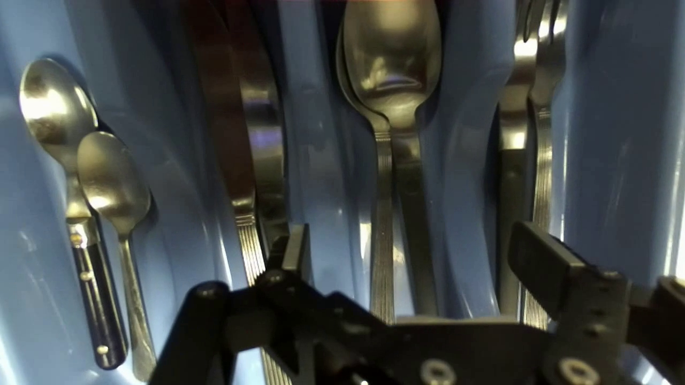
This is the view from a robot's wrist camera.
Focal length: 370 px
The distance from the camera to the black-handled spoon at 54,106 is 5.6 inches.
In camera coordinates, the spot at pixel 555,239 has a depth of 5.4 inches.
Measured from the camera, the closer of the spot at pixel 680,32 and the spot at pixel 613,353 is the spot at pixel 613,353.
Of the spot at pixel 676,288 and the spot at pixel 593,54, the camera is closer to the spot at pixel 676,288.
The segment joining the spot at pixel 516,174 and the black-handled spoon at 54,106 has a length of 7.6 inches.
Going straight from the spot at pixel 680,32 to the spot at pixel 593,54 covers 1.1 inches.
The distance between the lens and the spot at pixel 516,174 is 6.5 inches.
